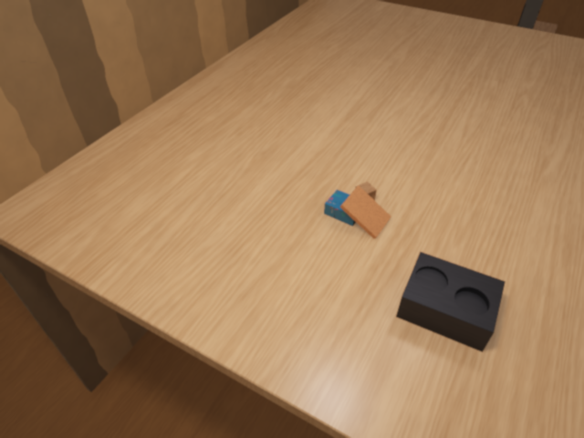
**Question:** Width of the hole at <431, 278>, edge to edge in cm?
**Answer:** 5.3 centimetres

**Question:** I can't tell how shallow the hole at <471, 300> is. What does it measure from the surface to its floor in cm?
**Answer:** 1.2 centimetres

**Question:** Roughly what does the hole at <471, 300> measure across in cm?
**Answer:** 5.3 centimetres

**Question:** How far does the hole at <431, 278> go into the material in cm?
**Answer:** 0.7 centimetres

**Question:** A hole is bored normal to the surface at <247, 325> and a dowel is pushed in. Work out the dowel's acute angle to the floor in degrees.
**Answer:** 90 degrees

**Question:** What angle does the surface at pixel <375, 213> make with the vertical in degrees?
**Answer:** 60 degrees

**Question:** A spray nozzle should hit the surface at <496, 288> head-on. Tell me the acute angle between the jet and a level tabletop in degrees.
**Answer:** 90 degrees

